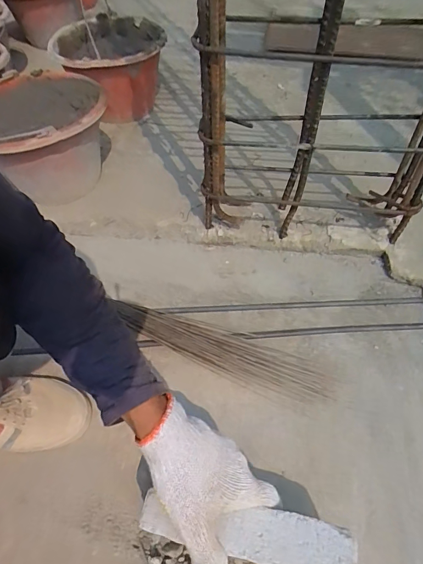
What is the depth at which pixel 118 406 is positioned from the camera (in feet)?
1.09

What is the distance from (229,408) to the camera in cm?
51.6

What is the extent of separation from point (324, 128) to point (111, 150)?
484 millimetres

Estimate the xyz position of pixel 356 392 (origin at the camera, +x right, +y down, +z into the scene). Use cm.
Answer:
(19.7, 15.0, 52.0)

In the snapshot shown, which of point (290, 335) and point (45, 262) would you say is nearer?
point (45, 262)

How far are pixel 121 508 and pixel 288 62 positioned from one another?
3.329 ft

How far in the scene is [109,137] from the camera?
2.988 ft

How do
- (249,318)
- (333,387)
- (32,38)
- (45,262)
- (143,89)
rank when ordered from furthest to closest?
(32,38) → (143,89) → (249,318) → (333,387) → (45,262)

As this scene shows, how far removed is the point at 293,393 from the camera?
1.704 ft

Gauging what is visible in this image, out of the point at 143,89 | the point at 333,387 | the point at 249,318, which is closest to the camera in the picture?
the point at 333,387

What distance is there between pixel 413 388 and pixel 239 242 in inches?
13.90

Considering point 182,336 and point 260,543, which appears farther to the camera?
point 182,336

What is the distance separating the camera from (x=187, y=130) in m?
0.89

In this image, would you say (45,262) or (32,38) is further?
(32,38)

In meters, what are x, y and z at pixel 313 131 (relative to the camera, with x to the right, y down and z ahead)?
(0.136, -0.201, 0.511)

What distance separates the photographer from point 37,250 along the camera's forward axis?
0.32 metres

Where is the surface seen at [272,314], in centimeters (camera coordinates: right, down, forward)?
(9.5, 5.0, 59.9)

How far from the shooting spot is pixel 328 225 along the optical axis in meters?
0.68

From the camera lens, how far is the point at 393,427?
19.33 inches

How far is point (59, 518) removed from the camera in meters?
0.44

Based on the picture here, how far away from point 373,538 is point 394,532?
0.03 meters

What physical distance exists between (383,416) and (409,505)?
10.1 centimetres

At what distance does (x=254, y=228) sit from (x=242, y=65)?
2.010 ft
